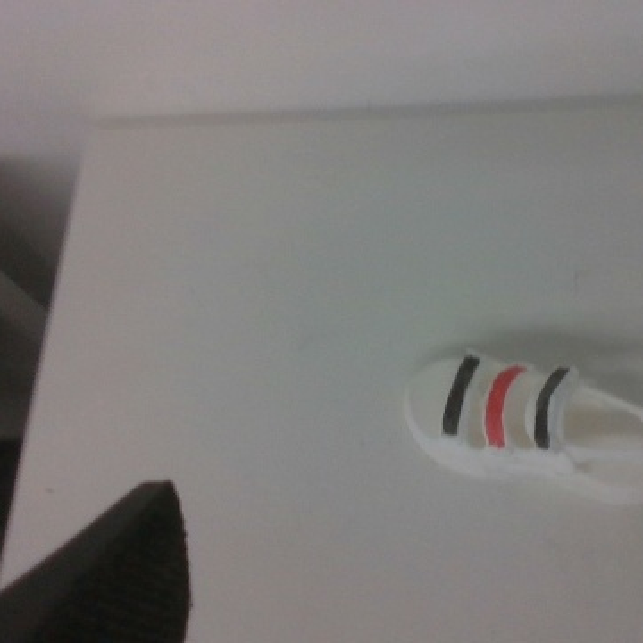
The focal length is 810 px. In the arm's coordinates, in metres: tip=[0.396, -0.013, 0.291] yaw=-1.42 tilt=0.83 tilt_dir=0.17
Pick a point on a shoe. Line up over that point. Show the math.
Shoe: at (538, 429)
Going straight down, the gripper lands: below the image
Error right in the image ≈ 0.044 m
Error up in the image ≈ 0.089 m
Image right, in the arm's axes = (cos(yaw), sin(yaw)) = (cos(-1.42), sin(-1.42)) = (0.150, -0.989)
Image up, in the arm's axes = (-sin(yaw), cos(yaw)) = (0.989, 0.150)
Move = error right * image right + error up * image up = 0.044 * (0.150, -0.989) + 0.089 * (0.989, 0.150) = (0.095, -0.030) m
New position = tip + move = (0.396, -0.013) + (0.095, -0.030) = (0.491, -0.043) m
Length of the move = sqrt(0.095^2 + (-0.030)^2) = 0.100 m
Lined up to begin with (within 0.02 m)? 0.100 >= 0.02, so no
